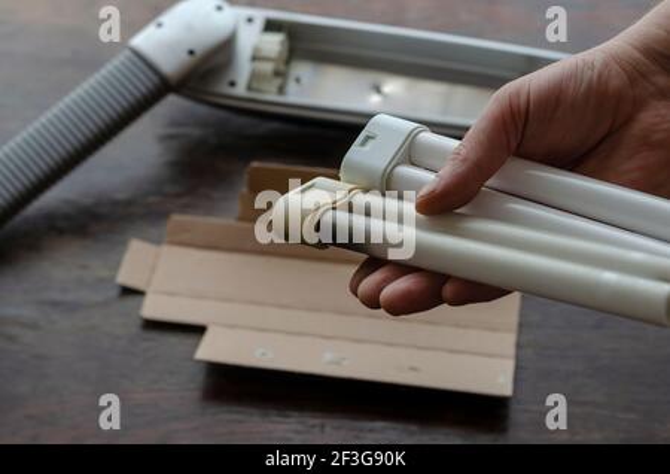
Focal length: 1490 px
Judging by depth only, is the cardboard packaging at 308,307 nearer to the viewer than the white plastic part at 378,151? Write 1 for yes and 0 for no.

0

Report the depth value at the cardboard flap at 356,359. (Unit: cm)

75.8 cm

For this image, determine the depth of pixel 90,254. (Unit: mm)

815 mm

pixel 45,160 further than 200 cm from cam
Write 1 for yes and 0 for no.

0

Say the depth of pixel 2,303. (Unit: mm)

789 mm

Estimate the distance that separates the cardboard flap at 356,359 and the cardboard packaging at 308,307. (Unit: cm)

4.7 cm

